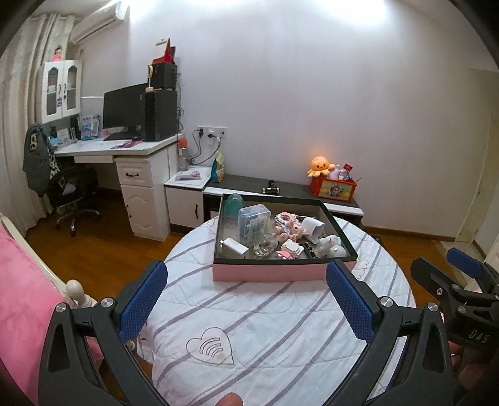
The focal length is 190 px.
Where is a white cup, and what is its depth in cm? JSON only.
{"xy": [313, 230], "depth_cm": 42.1}
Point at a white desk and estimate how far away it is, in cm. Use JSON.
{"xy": [131, 150], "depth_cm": 102.5}
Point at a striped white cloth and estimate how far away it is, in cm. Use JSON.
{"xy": [281, 322], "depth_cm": 26.1}
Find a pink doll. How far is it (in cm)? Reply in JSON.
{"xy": [288, 230], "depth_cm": 42.2}
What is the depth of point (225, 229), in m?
0.457
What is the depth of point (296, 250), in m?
0.372
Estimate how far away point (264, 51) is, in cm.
108.6
